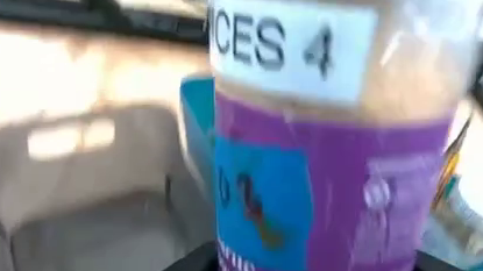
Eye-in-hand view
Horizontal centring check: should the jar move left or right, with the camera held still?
Left.
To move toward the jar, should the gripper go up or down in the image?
Up.
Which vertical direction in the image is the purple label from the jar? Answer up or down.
Down.
